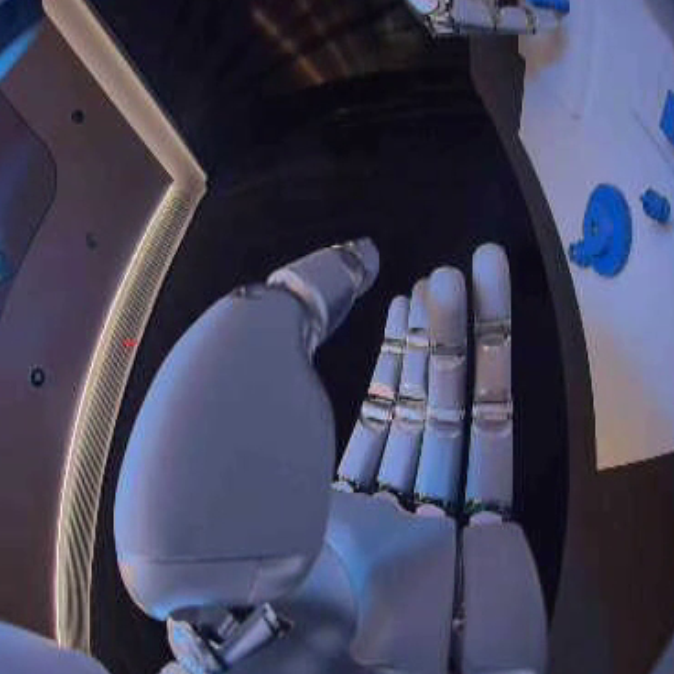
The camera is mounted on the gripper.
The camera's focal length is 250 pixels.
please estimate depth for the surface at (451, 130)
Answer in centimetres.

Its depth is about 71.0 centimetres.

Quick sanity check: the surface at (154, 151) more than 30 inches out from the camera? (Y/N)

Y

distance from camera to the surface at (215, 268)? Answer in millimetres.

About 964 millimetres.

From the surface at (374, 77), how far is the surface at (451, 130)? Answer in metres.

approx 0.443 metres

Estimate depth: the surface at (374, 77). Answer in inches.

It's 34.4 inches away.

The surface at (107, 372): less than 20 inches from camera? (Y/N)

N

